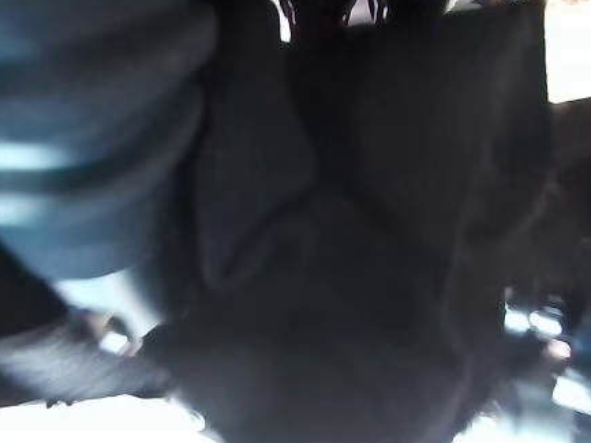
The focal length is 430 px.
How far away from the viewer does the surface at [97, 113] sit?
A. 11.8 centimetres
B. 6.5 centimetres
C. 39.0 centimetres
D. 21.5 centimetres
B.
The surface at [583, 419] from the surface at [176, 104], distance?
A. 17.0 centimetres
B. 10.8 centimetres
A.
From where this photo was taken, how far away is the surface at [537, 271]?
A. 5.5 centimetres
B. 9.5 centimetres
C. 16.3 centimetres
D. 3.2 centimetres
C.
